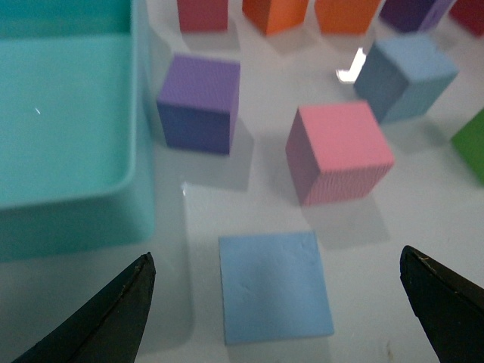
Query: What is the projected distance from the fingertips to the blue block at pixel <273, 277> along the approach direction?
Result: 4.7 cm
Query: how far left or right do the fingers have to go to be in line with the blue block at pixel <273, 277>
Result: 1.0 cm right
